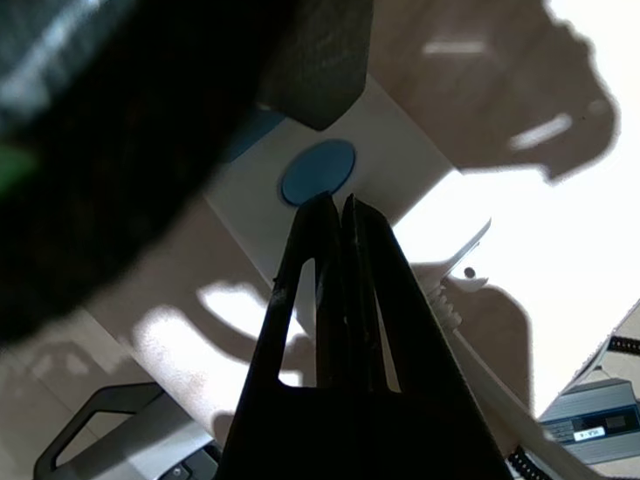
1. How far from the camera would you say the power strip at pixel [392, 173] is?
about 13.6 cm
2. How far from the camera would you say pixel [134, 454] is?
about 71.7 cm
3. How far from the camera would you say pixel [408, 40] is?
about 16.8 cm
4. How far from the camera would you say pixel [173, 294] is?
about 16.6 cm
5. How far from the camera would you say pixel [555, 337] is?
about 15.6 cm
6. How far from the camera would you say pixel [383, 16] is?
about 16.9 cm
